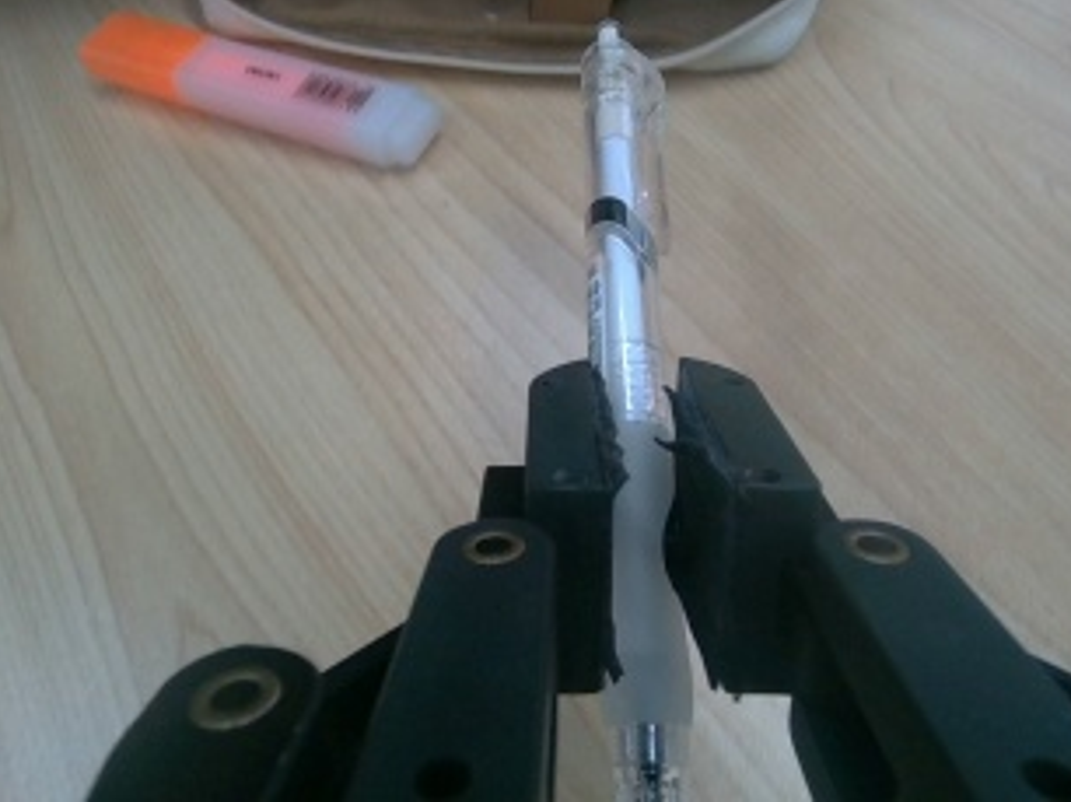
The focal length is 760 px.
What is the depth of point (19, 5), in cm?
28.1
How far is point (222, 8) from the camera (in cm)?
24.3
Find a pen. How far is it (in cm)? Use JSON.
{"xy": [649, 698], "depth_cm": 8.4}
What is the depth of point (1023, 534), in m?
0.154
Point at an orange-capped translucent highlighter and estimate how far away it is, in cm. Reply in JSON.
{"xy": [365, 117], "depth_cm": 21.2}
